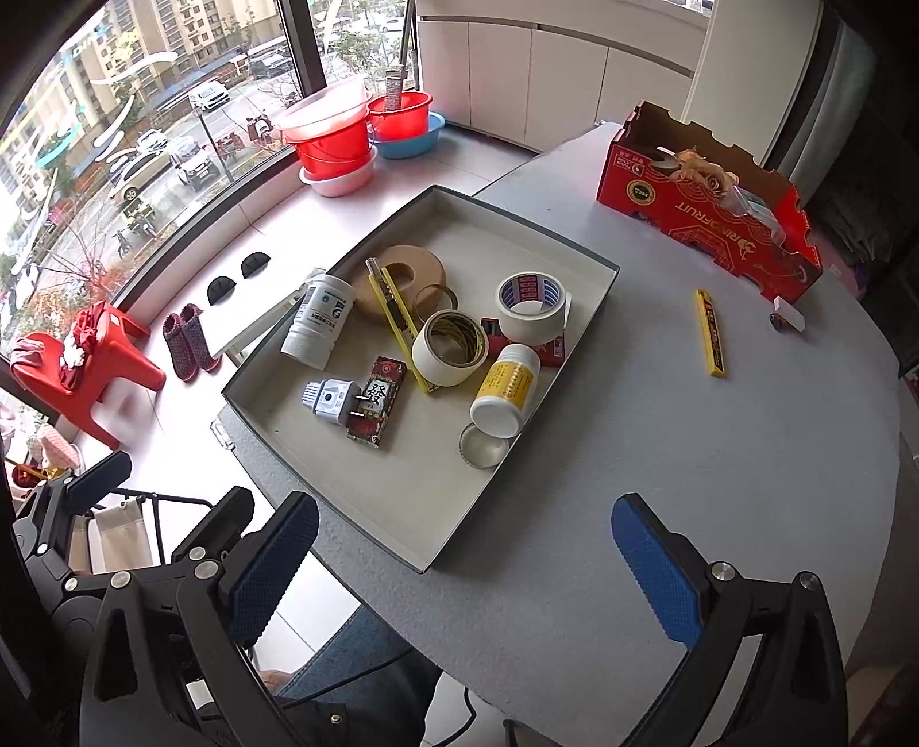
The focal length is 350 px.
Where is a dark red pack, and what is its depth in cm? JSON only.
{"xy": [375, 408], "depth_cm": 25.0}
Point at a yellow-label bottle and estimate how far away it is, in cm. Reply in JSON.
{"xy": [505, 387], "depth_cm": 21.6}
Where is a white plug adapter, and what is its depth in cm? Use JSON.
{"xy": [327, 400], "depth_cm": 24.6}
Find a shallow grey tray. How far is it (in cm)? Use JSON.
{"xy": [402, 532], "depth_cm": 22.9}
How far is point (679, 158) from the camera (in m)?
0.384
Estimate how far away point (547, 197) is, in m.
0.365
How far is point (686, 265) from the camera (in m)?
0.326
